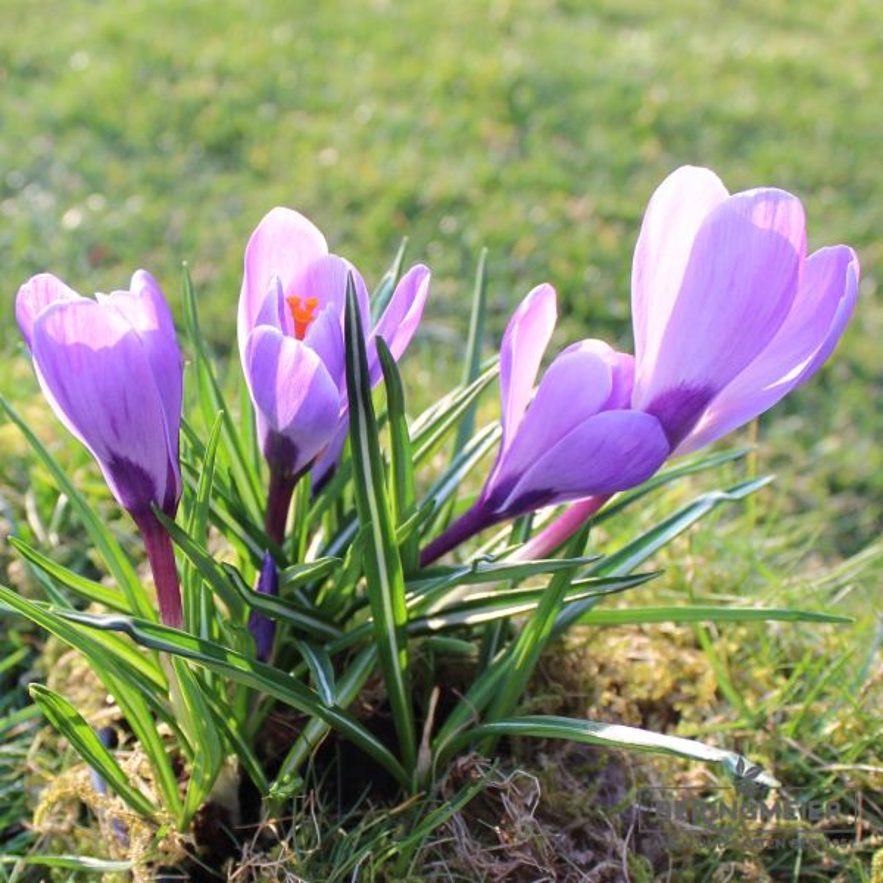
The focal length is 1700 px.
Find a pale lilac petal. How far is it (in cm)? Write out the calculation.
Pixel: (724, 305)
Edges: (662, 423), (783, 193)
Span in pixels = √((783 − 662)² + (423 − 193)²) = 260 px
True span ≈ 4.4 cm
Depth = focal length × true span / span in pixels = 1700 × 4.4 / 260 = 28.8 cm
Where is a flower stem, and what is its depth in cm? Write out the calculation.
Pixel: (162, 568)
Edges: (149, 512), (177, 627)
Span in pixels = √((177 − 149)² + (627 − 512)²) = 118 px
True span ≈ 2.2 cm
Depth = focal length × true span / span in pixels = 1700 × 2.2 / 118 = 31.7 cm
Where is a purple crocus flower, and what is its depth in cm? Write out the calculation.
Pixel: (723, 314)
Edges: (546, 552), (788, 193)
Span in pixels = √((788 − 546)² + (552 − 193)²) = 433 px
True span ≈ 7.4 cm
Depth = focal length × true span / span in pixels = 1700 × 7.4 / 433 = 29.1 cm
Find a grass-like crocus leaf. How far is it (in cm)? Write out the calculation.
Pixel: (377, 529)
Edges: (350, 277), (408, 767)
Span in pixels = √((408 − 350)² + (767 − 277)²) = 493 px
True span ≈ 9.1 cm
Depth = focal length × true span / span in pixels = 1700 × 9.1 / 493 = 31.4 cm
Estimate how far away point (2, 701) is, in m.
0.413
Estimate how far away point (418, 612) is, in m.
0.346
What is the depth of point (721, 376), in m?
0.293
